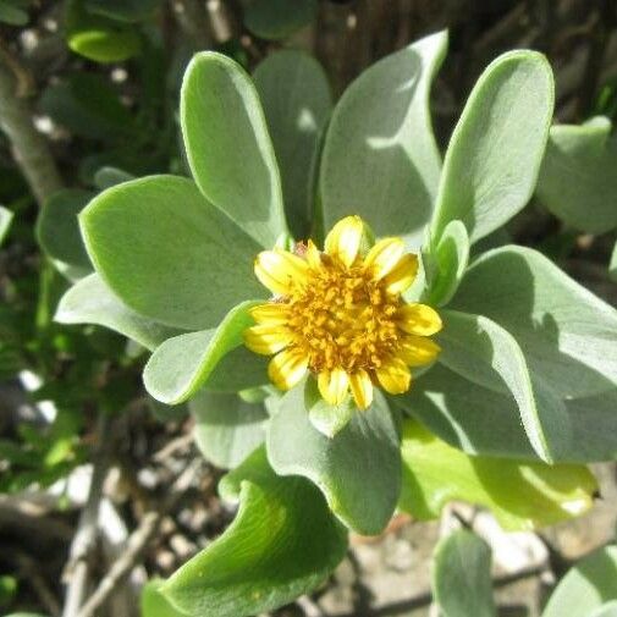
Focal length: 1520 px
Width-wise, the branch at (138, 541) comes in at 0.3 centimeters.
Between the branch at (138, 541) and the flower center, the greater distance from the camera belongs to the branch.
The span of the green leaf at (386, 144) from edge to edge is 1.6 centimeters.
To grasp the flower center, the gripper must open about 1.4 centimeters.
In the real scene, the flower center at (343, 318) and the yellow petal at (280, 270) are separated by 1.0 centimeters, point to point.
